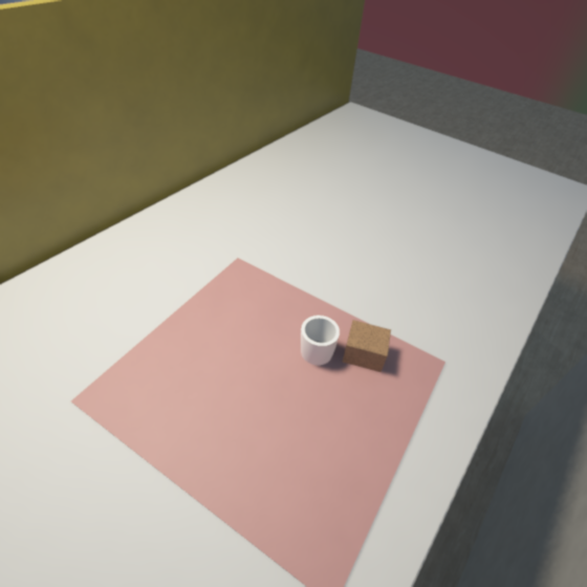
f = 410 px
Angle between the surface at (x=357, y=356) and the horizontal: 90 deg
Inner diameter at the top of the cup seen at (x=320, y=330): 47 mm
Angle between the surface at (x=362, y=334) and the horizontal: 0 deg
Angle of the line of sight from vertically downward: 44 deg
